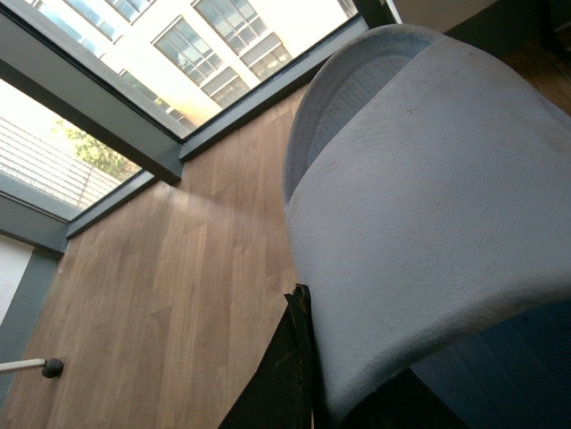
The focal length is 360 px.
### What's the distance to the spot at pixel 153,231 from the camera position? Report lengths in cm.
131.6 centimetres.

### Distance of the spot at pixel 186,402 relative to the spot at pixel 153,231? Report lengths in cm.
68.4 centimetres.

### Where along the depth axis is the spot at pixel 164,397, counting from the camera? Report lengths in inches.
33.7 inches.

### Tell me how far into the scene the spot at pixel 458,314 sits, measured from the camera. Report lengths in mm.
57 millimetres.

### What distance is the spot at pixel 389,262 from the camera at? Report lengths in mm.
68 millimetres.

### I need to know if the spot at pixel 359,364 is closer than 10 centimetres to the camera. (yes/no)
Yes.

